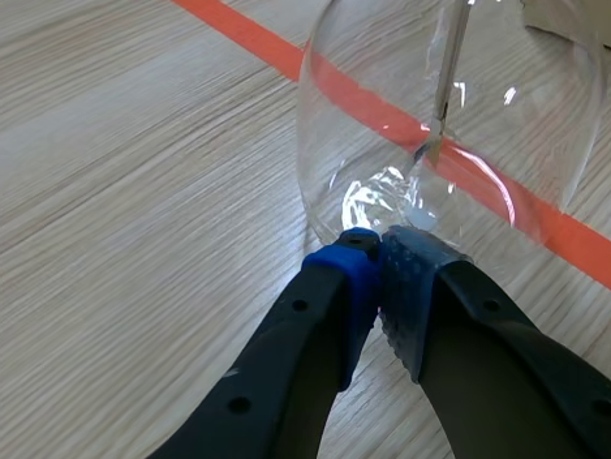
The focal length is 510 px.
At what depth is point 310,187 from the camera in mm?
202

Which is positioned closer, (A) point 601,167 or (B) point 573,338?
(B) point 573,338

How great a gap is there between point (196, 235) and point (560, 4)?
217 millimetres

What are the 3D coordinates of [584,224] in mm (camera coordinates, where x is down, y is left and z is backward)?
(-2, -106, -188)

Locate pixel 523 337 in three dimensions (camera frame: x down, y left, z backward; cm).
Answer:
(1.7, -3.4, -7.9)

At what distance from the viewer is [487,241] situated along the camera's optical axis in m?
0.18

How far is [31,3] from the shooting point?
0.31m

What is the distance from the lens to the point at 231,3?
0.29 metres

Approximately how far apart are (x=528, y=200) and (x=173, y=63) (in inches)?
7.21

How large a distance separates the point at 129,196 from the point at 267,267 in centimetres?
6.9

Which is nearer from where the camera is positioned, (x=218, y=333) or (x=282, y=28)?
(x=218, y=333)

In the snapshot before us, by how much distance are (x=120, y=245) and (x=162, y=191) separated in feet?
0.09

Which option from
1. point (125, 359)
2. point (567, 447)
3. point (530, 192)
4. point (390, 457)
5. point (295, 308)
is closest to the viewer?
point (567, 447)

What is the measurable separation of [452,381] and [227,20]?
247 mm

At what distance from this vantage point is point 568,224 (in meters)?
0.19

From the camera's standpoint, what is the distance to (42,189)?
21.7cm

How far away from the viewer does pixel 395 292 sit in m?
0.12

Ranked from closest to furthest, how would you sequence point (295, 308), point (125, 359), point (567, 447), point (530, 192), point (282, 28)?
point (567, 447), point (295, 308), point (125, 359), point (530, 192), point (282, 28)

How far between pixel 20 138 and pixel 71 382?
0.13 m

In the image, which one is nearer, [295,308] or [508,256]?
[295,308]

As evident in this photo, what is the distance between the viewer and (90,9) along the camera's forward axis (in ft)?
0.98

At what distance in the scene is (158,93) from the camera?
0.25m

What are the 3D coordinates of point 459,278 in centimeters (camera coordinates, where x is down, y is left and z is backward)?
(0.9, -2.9, -9.6)
